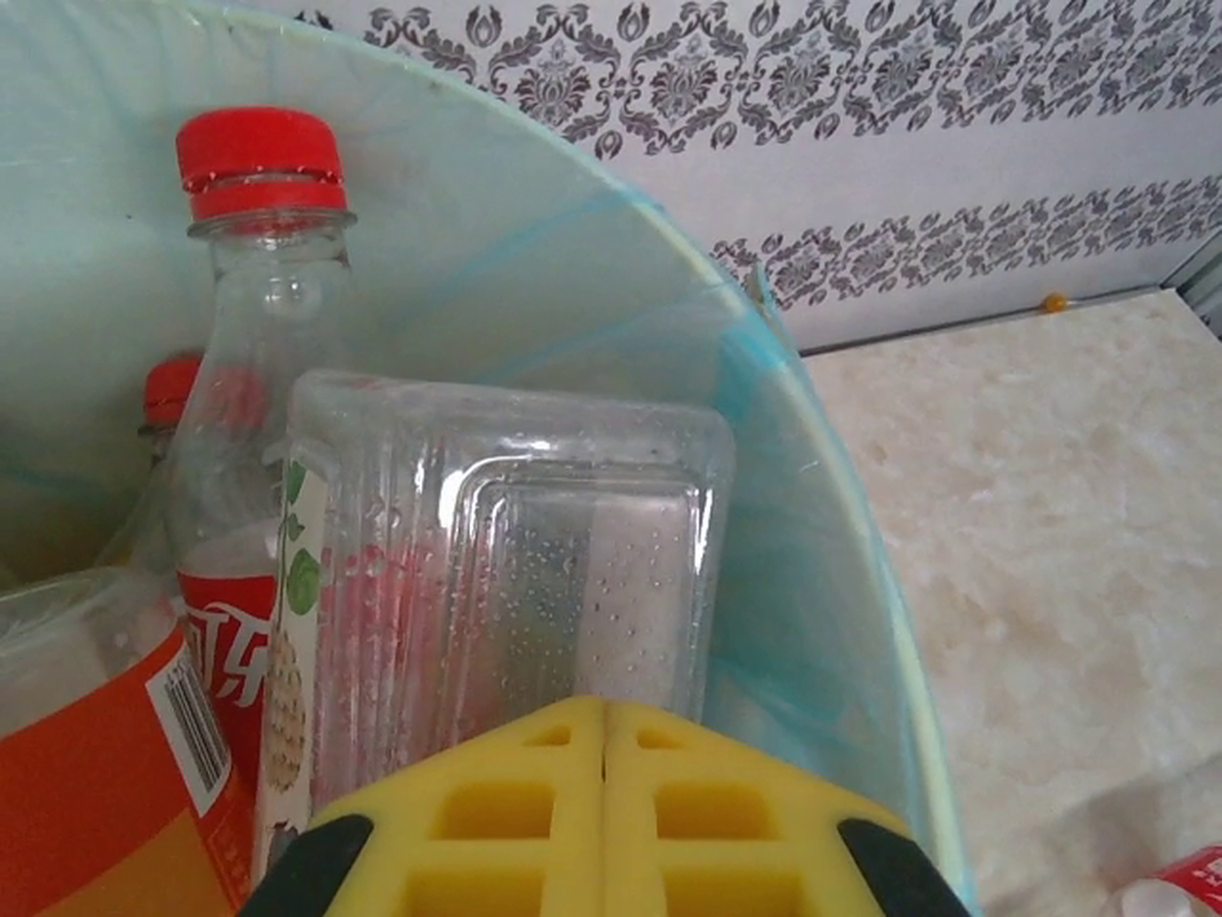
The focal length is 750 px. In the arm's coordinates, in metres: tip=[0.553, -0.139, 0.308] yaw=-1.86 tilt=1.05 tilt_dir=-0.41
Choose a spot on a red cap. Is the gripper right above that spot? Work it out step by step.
Red cap: pixel (264, 161)
Going straight down, the gripper lands at: (475, 895)
Error right in the image ≈ -0.063 m
Error up in the image ≈ 0.095 m
Image right, in the arm's axes = (cos(yaw), sin(yaw)) = (cos(-1.86), sin(-1.86)) = (-0.285, -0.958)
Image up, in the arm's axes = (-sin(yaw), cos(yaw)) = (0.958, -0.285)
Move = error right × image right + error up × image up = -0.063 × (-0.285, -0.958) + 0.095 × (0.958, -0.285) = (0.109, 0.033) m
Goal = tip + move = (0.553, -0.139) + (0.109, 0.033) = (0.662, -0.106) m
Length of the move = √(0.109² + 0.033²) = 0.114 m
Lined up (within 0.02 m)? 0.114 ≥ 0.02, so no
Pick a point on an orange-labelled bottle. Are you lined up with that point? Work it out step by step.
Orange-labelled bottle: pixel (96, 763)
Going straight down, the gripper lands at: (475, 895)
Error right in the image ≈ -0.070 m
Error up in the image ≈ 0.000 m
Image right, in the arm's axes = (cos(yaw), sin(yaw)) = (cos(-1.86), sin(-1.86)) = (-0.285, -0.958)
Image up, in the arm's axes = (-sin(yaw), cos(yaw)) = (0.958, -0.285)
Move = error right × image right + error up × image up = -0.070 × (-0.285, -0.958) + 0.000 × (0.958, -0.285) = (0.020, 0.067) m
Goal = tip + move = (0.553, -0.139) + (0.020, 0.067) = (0.573, -0.072) m
Length of the move = √(0.020² + 0.067²) = 0.070 m
Lined up (within 0.02 m)? 0.070 ≥ 0.02, so no
